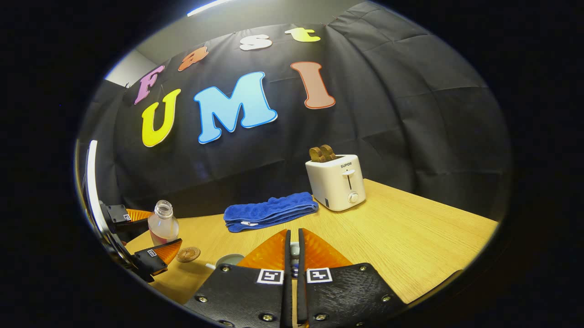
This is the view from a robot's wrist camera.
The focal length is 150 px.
Question: How far away does the round coaster at (189, 253) sit from the point where this was shot?
Answer: 26.2 cm.

Question: Which is nearer to the camera, would you say: the spot at pixel (402, 241) or the spot at pixel (177, 202)?
Answer: The spot at pixel (402, 241).

Question: Can you tell me whether the spot at pixel (378, 231) or the spot at pixel (245, 151) is closer to the camera?
Answer: The spot at pixel (378, 231).

Question: Camera distance of the spot at pixel (307, 117)?
Answer: 61.9 cm.

Question: How far does the camera sit from the spot at pixel (185, 212)?
Answer: 58.4 cm.

Question: So how far away from us is the spot at pixel (401, 182) in this picture?
Answer: 54.4 cm.

Question: Work out how far the round coaster at (189, 253) is from the spot at pixel (185, 212).
Answer: 42.2 cm.

Question: For the log: distance between the spot at pixel (402, 241) and the spot at pixel (245, 151)?
Answer: 62.3 cm.

